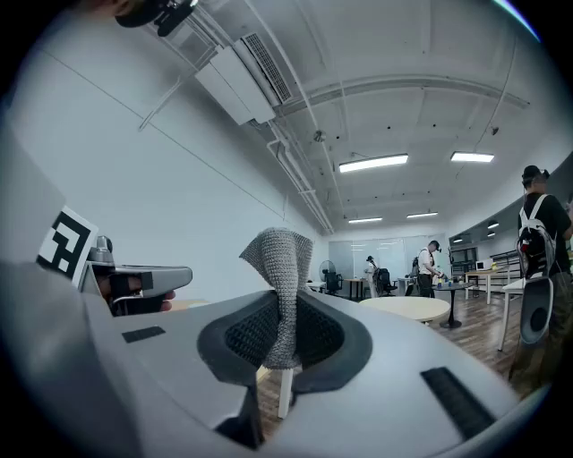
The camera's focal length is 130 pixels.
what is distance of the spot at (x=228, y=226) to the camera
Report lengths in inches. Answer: 65.4 inches.
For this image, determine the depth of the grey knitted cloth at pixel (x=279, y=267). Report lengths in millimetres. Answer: 100 millimetres.
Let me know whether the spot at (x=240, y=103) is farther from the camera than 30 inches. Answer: Yes.
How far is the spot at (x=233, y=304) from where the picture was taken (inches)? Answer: 3.0 inches.
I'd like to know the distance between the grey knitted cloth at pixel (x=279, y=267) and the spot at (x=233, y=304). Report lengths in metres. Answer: 0.042 metres.
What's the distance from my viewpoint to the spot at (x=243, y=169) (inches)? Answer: 80.6 inches.
